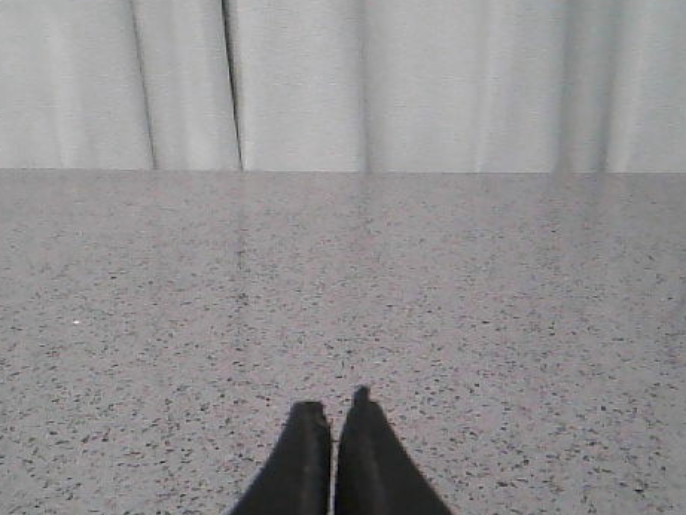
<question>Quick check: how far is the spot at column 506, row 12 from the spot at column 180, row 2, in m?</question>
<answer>0.245 m.</answer>
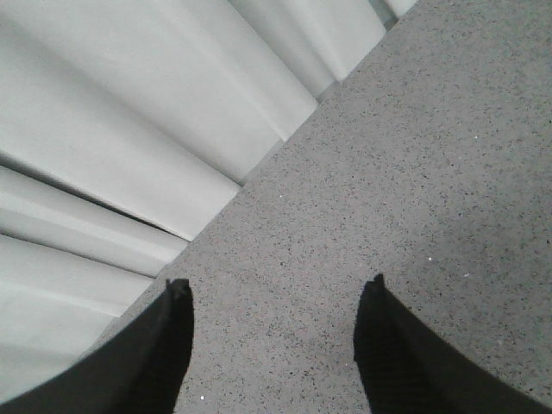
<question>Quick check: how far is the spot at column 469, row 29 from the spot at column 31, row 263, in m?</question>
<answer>0.575 m.</answer>
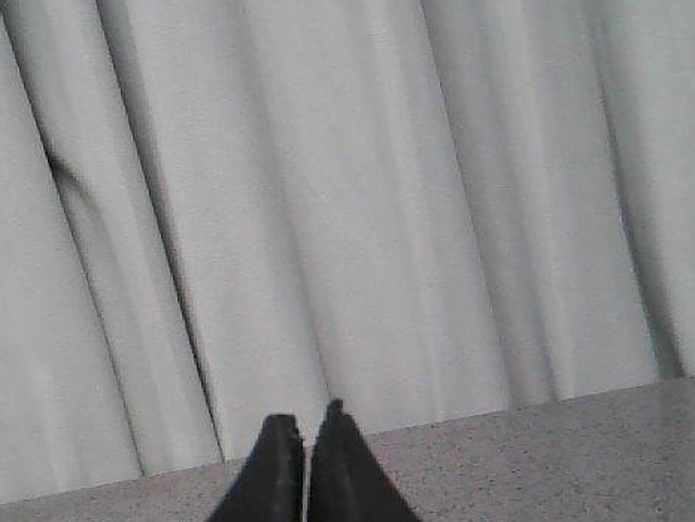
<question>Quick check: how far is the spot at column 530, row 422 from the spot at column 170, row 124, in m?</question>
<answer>0.393 m.</answer>
